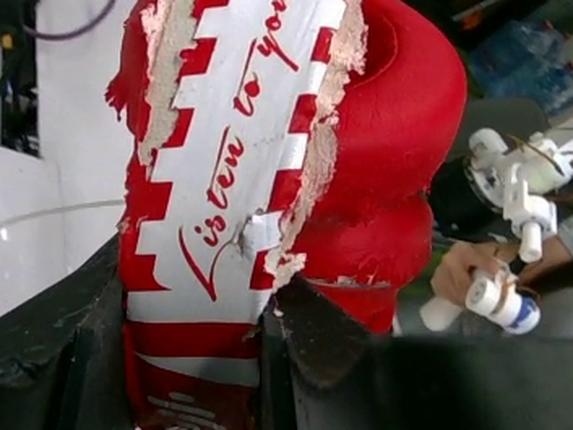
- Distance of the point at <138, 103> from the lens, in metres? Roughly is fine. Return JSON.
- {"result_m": 0.10}
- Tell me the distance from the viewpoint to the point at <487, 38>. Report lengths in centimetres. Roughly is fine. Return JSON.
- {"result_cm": 421}
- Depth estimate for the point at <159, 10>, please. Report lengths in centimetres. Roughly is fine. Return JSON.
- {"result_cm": 10}
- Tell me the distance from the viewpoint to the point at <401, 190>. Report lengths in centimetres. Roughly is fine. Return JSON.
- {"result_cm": 14}
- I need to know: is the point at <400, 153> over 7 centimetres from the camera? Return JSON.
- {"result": true}
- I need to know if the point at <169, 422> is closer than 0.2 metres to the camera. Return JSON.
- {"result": true}
